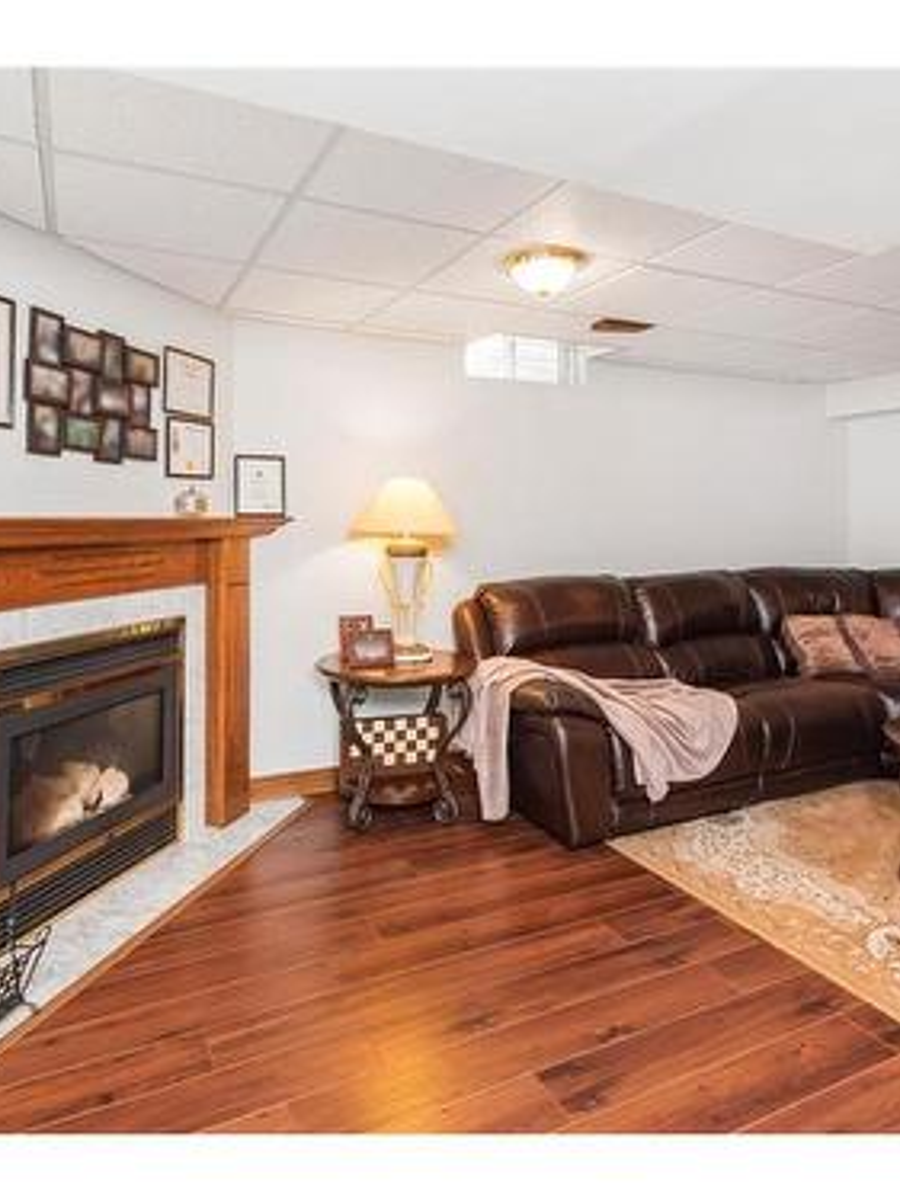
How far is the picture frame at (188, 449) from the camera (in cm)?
302.1
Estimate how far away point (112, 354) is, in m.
2.576
